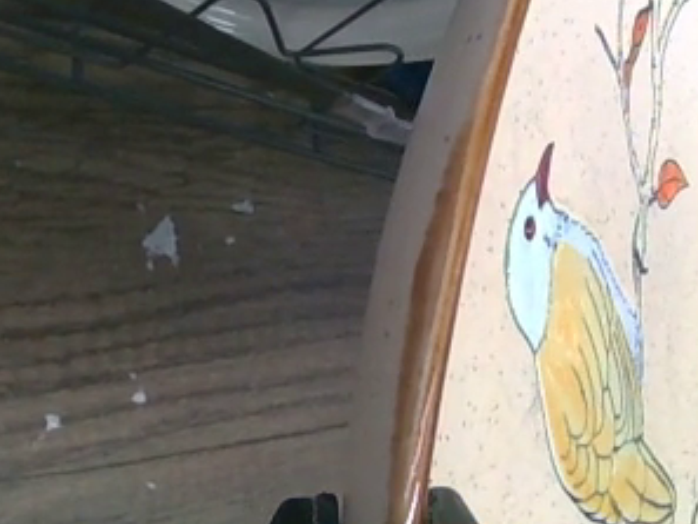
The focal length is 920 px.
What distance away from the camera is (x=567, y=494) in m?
0.144

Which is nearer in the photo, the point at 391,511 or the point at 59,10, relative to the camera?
the point at 391,511

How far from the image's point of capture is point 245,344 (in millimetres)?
362

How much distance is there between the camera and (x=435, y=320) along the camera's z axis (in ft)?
0.263

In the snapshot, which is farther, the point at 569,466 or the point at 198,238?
the point at 198,238

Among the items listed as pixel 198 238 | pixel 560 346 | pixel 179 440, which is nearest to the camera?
pixel 560 346

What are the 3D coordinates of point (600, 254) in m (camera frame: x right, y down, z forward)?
(0.041, -0.001, 0.149)

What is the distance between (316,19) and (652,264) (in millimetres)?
228

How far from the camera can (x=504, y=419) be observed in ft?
0.402

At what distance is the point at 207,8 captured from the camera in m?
0.348

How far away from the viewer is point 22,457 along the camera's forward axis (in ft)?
0.966

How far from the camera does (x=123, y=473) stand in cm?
31.7

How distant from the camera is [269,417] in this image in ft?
1.190

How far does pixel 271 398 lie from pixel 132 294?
0.071m

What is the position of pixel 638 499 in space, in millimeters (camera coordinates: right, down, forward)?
(53, 43, 170)

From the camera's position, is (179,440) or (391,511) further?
(179,440)

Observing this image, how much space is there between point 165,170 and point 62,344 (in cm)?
7.9

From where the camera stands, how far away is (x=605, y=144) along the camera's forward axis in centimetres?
15.1

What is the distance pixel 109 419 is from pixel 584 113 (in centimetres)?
22.4

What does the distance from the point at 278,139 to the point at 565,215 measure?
0.267 metres

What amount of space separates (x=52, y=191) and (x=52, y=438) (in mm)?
83

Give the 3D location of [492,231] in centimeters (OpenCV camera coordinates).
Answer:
(1.8, -0.4, 11.6)

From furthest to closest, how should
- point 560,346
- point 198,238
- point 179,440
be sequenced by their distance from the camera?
point 198,238, point 179,440, point 560,346
